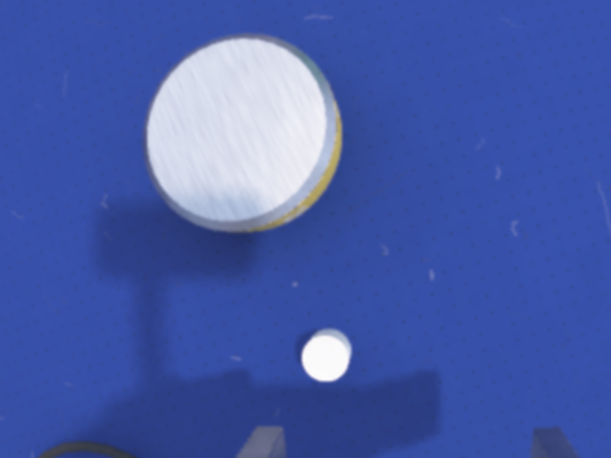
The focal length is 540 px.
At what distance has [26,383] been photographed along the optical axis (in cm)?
27.4

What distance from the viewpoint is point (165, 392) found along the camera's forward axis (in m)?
0.26

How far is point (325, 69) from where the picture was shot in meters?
0.25

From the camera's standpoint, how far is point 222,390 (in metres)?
0.26

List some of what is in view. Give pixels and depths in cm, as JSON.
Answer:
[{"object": "cap", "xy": [327, 355], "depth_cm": 23.0}, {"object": "can", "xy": [242, 133], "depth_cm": 22.0}]

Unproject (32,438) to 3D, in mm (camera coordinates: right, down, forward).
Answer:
(-165, 113, 274)

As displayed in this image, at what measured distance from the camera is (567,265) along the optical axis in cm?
23.2

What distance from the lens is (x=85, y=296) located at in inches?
10.53

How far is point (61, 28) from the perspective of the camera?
27.3 centimetres

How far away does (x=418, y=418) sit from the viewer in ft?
0.79

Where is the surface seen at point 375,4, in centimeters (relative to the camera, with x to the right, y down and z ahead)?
(3.0, -11.0, 24.8)
